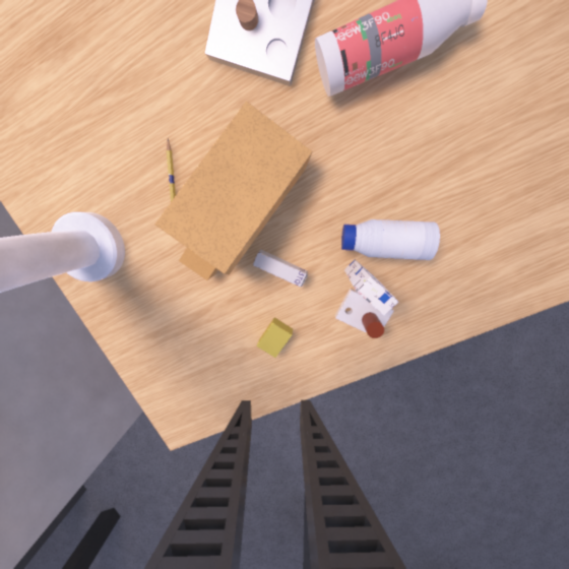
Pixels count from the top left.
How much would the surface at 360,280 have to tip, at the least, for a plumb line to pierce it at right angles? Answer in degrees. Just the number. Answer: 89
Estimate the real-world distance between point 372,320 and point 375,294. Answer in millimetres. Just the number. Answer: 81
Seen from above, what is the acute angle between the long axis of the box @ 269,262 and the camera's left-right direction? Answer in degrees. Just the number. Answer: 24
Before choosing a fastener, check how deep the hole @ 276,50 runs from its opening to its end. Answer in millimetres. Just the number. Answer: 5
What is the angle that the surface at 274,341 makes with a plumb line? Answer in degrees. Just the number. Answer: 90
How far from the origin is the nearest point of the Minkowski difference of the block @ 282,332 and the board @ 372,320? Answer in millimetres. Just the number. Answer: 59
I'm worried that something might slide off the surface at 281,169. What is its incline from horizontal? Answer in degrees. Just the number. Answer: 17
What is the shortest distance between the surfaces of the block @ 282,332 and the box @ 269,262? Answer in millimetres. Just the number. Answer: 59
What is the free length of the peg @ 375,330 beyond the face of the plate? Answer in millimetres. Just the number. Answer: 33
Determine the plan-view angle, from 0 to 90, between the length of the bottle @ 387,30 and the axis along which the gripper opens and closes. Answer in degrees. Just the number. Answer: 20
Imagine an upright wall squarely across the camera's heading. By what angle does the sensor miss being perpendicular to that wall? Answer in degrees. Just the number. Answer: 15
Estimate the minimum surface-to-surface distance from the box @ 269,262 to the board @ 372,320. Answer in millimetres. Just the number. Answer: 59
